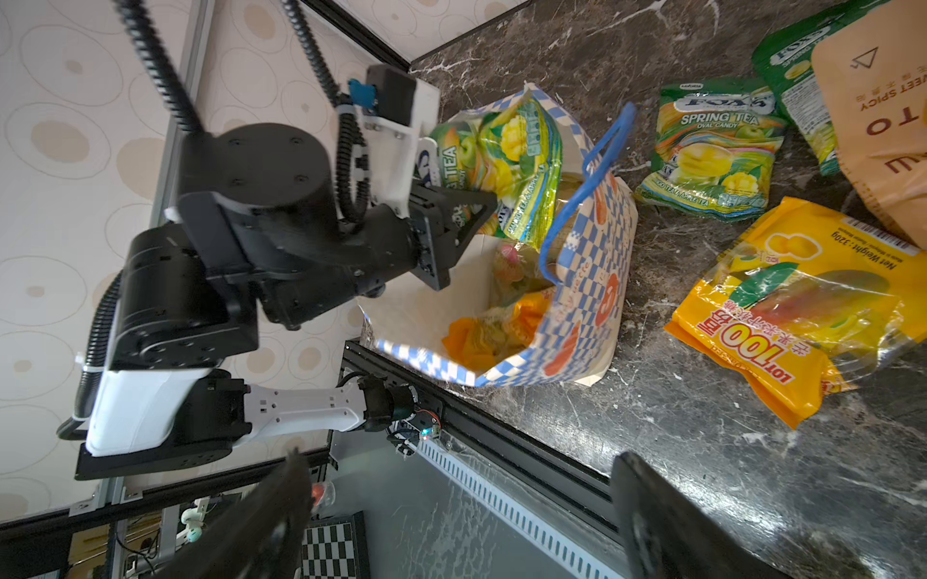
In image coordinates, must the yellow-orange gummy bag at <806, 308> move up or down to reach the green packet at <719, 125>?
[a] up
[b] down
[a]
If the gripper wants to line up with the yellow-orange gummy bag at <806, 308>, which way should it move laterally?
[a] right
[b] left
[a]
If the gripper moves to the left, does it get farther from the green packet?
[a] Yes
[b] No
[a]
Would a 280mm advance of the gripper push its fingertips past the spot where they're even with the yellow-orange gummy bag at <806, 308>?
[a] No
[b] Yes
[b]
